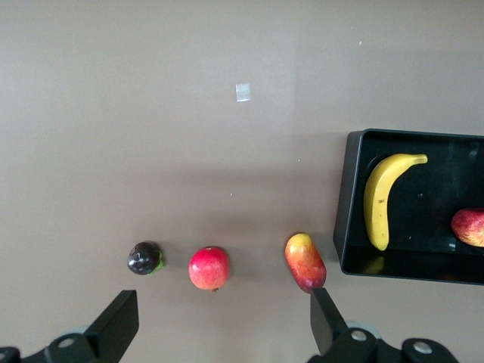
1. Determine if the end effector, advanced 24cm along its pointing direction, would still be short of the banana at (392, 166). Return a boolean.
True
2. Determine if the end effector, advanced 20cm along its pointing direction, would still be short of the pomegranate at (209, 262). Return a boolean.
True
3. Sideways distance, fingertips to the pomegranate at (209, 262)?
Left: 5.5cm
4. how far left right up down to get on the banana
Right: 26.5cm, then up: 6.3cm
